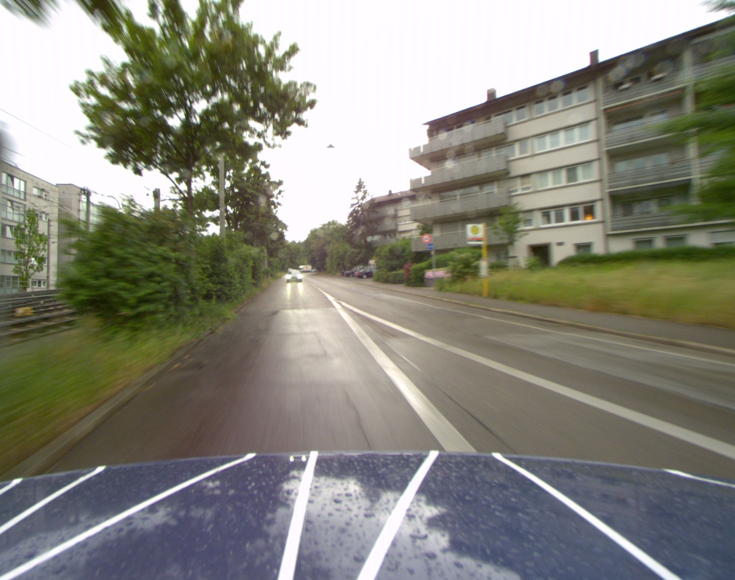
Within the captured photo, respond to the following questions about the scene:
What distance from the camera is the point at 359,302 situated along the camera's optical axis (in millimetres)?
12817

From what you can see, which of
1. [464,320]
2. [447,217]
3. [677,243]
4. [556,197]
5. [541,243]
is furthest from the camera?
[447,217]

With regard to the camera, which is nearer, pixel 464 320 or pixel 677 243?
pixel 464 320

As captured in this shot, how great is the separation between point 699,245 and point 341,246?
5314cm

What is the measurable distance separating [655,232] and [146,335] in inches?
1168

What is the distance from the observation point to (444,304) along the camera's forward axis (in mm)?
12658

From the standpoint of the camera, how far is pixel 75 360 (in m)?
3.92

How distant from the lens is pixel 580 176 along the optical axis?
2722 cm

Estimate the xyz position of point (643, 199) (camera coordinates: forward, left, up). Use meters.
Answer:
(30.64, -20.70, 7.06)

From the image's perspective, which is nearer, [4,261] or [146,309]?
[146,309]

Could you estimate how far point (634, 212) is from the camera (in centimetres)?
2555

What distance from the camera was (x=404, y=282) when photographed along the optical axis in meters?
23.5

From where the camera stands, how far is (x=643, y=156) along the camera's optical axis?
2935cm

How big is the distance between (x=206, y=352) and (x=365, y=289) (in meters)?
12.3

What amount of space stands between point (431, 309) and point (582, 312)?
12.1 feet

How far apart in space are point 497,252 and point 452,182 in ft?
23.3

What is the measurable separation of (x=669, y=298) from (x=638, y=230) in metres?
19.3

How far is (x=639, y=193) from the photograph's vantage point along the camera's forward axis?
87.9 feet

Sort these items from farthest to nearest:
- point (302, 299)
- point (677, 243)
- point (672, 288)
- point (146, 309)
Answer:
point (677, 243) → point (302, 299) → point (672, 288) → point (146, 309)

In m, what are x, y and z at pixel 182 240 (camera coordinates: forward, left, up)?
(7.52, 4.25, 1.13)

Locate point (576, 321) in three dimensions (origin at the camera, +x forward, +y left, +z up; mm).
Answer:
(9518, -4908, -730)

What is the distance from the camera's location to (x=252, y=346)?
7.73m
